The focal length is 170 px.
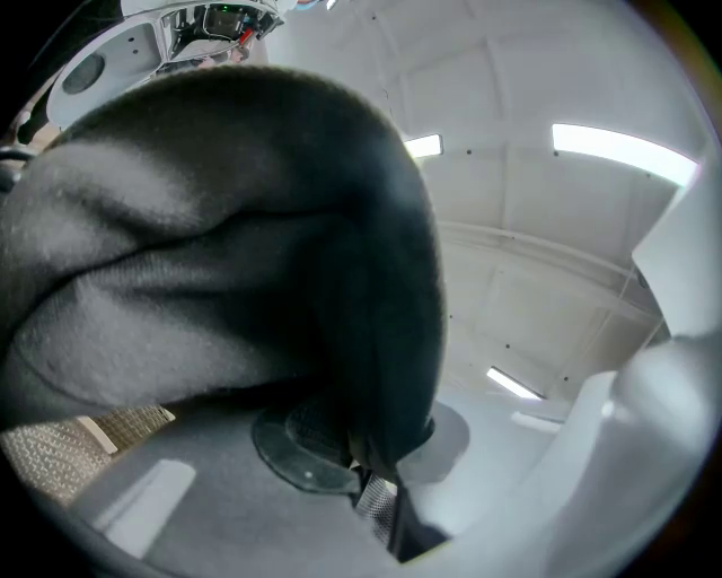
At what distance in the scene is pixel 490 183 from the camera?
159.8 centimetres

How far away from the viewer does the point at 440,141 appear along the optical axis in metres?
1.202

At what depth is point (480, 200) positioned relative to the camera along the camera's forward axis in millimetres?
1803

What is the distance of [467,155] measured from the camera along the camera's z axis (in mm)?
1641

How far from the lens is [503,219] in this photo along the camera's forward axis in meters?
1.643

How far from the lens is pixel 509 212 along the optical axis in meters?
1.551

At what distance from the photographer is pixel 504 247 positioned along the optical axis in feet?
5.602

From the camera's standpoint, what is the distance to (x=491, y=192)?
1.637 metres

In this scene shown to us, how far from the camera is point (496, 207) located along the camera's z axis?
1661mm
